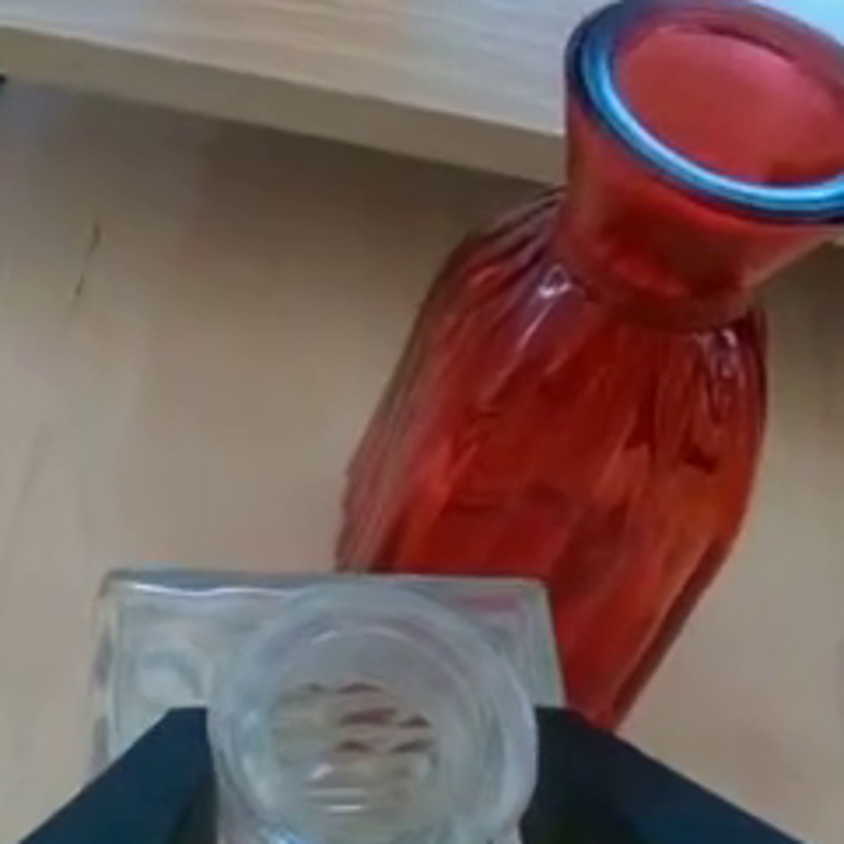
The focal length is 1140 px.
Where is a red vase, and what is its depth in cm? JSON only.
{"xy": [565, 436], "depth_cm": 14.7}
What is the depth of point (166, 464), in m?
0.22
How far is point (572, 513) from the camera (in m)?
0.15
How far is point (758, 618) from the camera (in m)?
0.21
